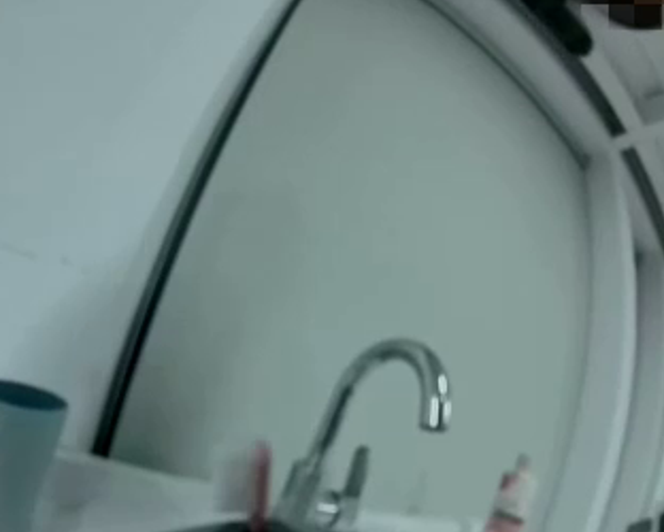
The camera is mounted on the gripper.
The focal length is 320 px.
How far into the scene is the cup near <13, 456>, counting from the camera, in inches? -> 4.7 inches
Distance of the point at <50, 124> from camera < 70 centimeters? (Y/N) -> Y
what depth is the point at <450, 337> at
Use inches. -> 29.6 inches
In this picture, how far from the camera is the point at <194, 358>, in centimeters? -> 44.6 centimeters
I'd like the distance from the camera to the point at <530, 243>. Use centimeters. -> 107.5 centimeters
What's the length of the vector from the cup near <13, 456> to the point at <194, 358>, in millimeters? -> 327 millimeters
